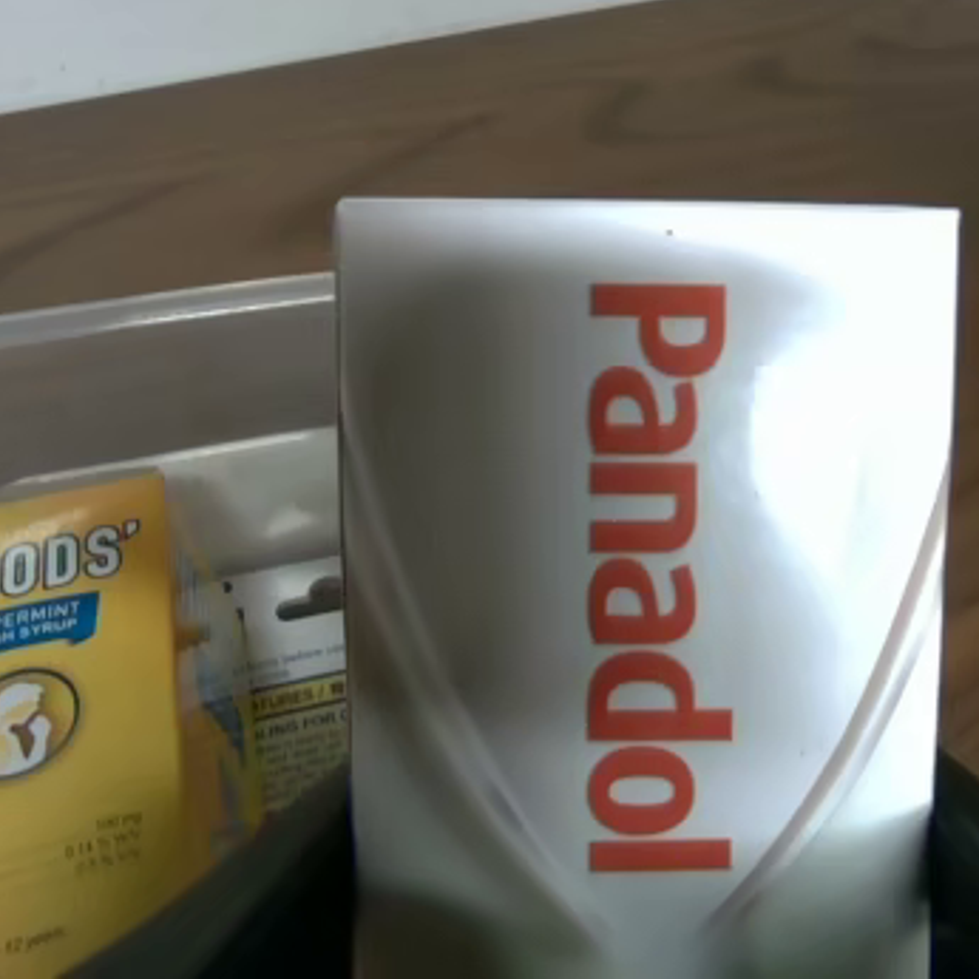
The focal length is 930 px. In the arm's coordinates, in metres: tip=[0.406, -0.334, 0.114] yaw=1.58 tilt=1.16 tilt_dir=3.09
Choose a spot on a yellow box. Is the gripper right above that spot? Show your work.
Yellow box: at (55, 770)
Going straight down, the gripper lands at: (616, 797)
Offset right in the picture ~ -0.069 m
Offset up in the picture ~ 0.012 m
Picture right, in the arm's axes = (cos(yaw), sin(yaw)) = (cos(1.58), sin(1.58)) = (-0.009, 1.000)
Picture up, in the arm's axes = (-sin(yaw), cos(yaw)) = (-1.000, -0.009)
Move = offset right * picture right + offset up * picture up = -0.069 * (-0.009, 1.000) + 0.012 * (-1.000, -0.009) = (-0.011, -0.069) m
Target = tip + move = (0.406, -0.334) + (-0.011, -0.069) = (0.395, -0.403) m
Distance to move = sqrt((-0.011)**2 + (-0.069)**2) = 0.070 m
Lined up (within 0.02 m)? 0.070 >= 0.02, so no
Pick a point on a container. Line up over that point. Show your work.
Container: at (174, 381)
Going straight down, the gripper lands at: (616, 797)
Offset right in the picture ~ -0.074 m
Offset up in the picture ~ 0.079 m
Picture right, in the arm's axes = (cos(yaw), sin(yaw)) = (cos(1.58), sin(1.58)) = (-0.009, 1.000)
Picture up, in the arm's axes = (-sin(yaw), cos(yaw)) = (-1.000, -0.009)
Move = offset right * picture right + offset up * picture up = -0.074 * (-0.009, 1.000) + 0.079 * (-1.000, -0.009) = (-0.078, -0.075) m
Target = tip + move = (0.406, -0.334) + (-0.078, -0.075) = (0.328, -0.409) m
Distance to move = sqrt((-0.078)**2 + (-0.075)**2) = 0.108 m
Lined up before moving (within 0.02 m)? 0.108 >= 0.02, so no
